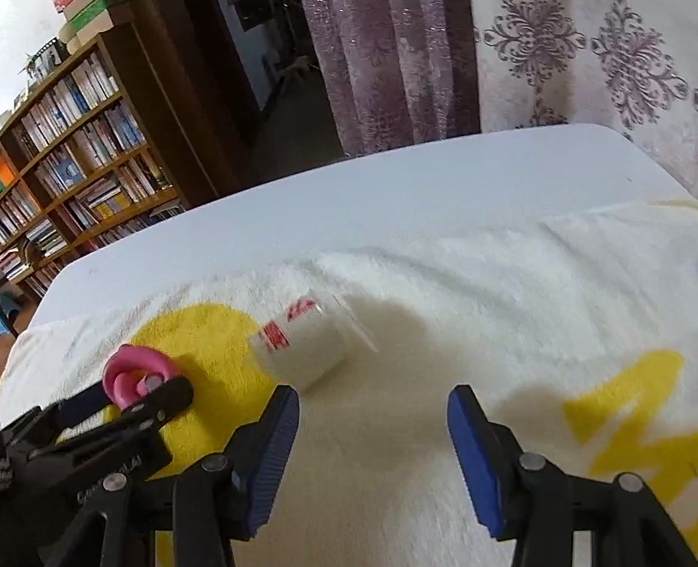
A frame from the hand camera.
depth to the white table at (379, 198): 28.0 cm
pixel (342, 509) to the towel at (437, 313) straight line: 10.9 cm
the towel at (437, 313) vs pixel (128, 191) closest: the towel at (437, 313)
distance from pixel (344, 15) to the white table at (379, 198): 30.6 cm
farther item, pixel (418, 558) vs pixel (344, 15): pixel (344, 15)
